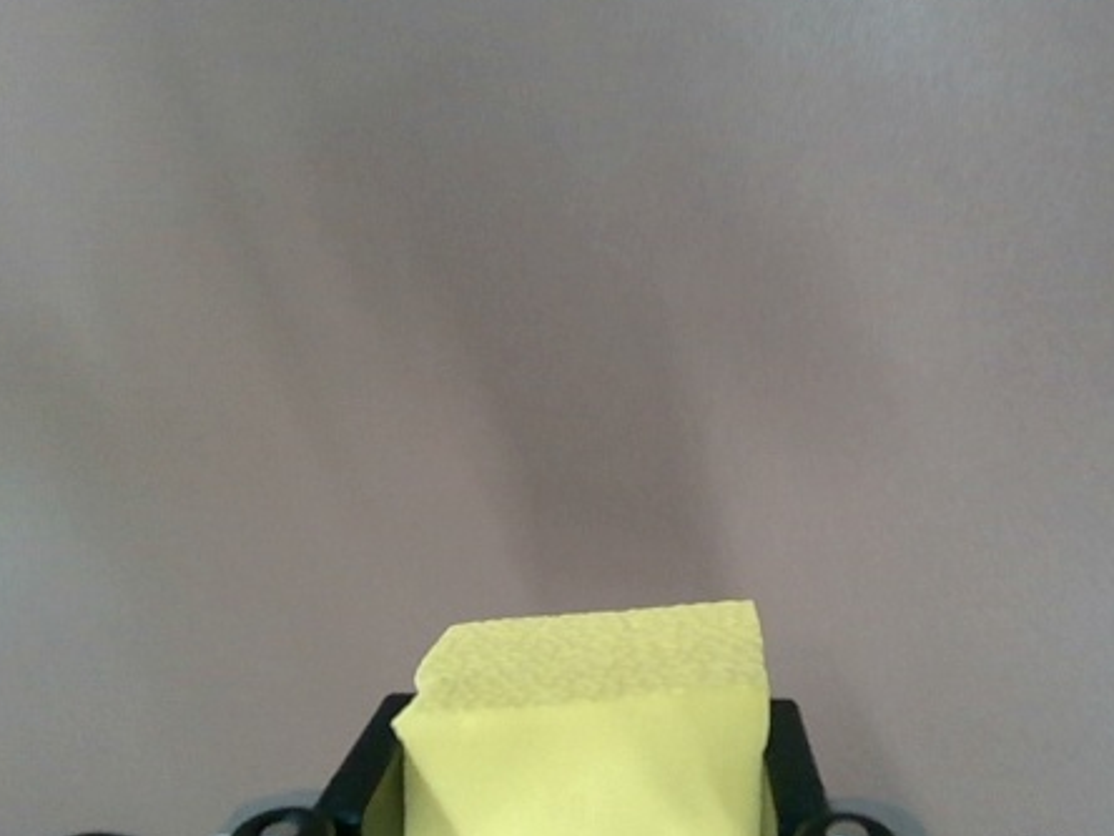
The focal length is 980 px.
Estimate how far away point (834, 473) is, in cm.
27.5
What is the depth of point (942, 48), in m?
0.261
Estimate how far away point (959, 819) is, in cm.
26.9
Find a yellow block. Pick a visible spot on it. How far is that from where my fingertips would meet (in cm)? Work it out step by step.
Where the fingertips would meet: at (589, 782), depth ≈ 16.4 cm
Yellow block: at (583, 804), depth ≈ 12.7 cm
Ahead = object depth − fingertip depth = 12.7 − 16.4 = -3.7 cm
Right of the fingertips ≈ 0.2 cm
Down from the fingertips ≈ -1.1 cm
Straight-line distance = √(ahead² + right² + down²) = √((-3.7)² + 0.2² + (-1.1)²) = 3.9 cm
